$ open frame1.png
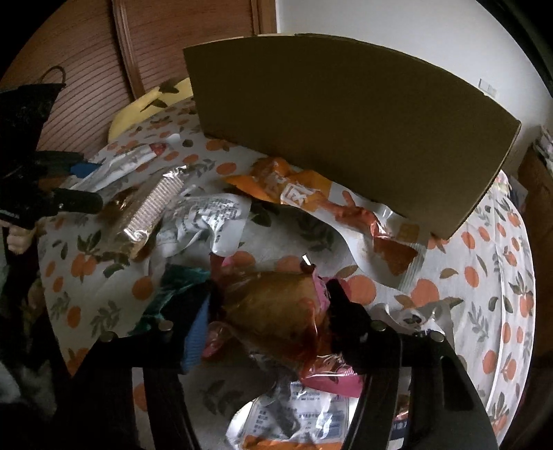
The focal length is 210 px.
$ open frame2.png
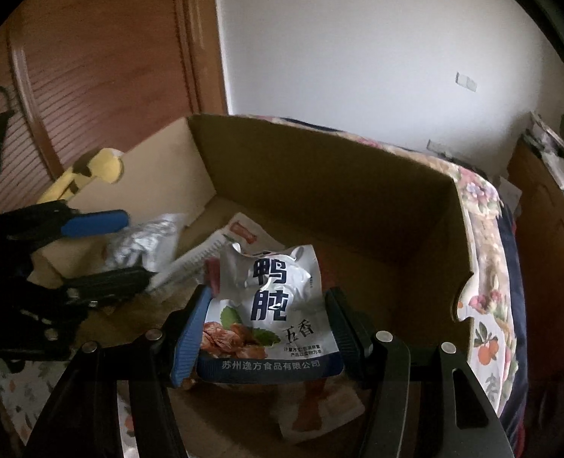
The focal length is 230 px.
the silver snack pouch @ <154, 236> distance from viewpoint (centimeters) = 12.9
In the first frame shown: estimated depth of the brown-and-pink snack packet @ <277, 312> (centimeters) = 8.6
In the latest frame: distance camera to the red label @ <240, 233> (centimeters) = 27.2
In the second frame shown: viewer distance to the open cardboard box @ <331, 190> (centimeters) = 23.9
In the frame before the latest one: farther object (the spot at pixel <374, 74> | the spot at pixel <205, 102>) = spot at pixel <205, 102>
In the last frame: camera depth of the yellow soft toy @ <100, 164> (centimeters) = 45.2
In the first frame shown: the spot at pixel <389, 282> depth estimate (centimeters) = 10.9
